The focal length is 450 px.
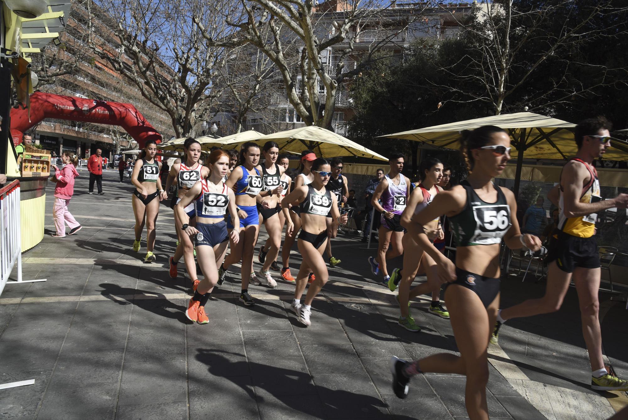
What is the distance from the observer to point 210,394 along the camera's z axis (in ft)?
10.4

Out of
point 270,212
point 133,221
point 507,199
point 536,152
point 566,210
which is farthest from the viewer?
point 133,221

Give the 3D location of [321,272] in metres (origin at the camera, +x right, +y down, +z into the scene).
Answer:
(0.07, 0.62, 4.43)

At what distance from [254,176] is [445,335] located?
3.07 metres

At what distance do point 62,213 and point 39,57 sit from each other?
20.1m

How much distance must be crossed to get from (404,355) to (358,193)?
11.4 metres

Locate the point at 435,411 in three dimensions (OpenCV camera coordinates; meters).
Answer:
(0.84, 1.40, 3.13)

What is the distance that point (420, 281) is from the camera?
6.93 meters

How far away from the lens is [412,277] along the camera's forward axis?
4789mm

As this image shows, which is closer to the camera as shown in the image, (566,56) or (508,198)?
(508,198)

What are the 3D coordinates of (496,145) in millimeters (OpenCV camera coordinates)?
(1086, -383, 2680)

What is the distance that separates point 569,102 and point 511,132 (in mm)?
9256

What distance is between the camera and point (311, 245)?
15.1ft

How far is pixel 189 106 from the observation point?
1989 cm

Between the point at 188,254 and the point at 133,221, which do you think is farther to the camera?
the point at 133,221

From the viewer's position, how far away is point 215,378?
3402 millimetres

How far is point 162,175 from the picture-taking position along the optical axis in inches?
894

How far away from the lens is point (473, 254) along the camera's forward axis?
2.66 meters

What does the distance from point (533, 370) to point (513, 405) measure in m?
0.84

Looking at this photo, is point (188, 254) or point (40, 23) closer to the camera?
point (188, 254)

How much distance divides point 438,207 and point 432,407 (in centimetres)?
148

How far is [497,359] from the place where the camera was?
417cm

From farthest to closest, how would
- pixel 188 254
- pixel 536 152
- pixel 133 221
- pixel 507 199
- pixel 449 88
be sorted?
1. pixel 449 88
2. pixel 133 221
3. pixel 536 152
4. pixel 188 254
5. pixel 507 199
